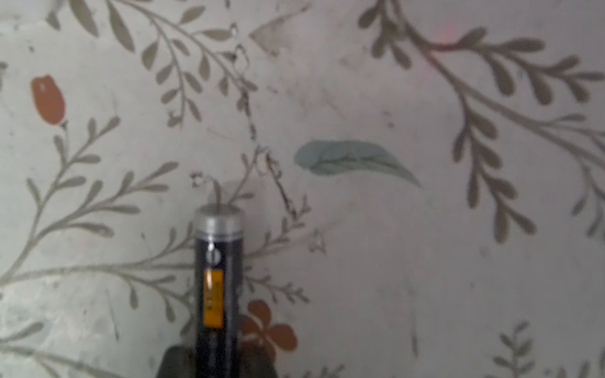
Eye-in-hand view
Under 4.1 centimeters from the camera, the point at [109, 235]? No
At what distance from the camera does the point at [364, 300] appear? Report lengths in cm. That's 10.4 centimeters.
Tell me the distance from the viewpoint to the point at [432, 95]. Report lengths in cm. The depth is 9.7 centimeters.
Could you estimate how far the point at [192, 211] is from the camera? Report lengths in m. That's 0.095 meters.
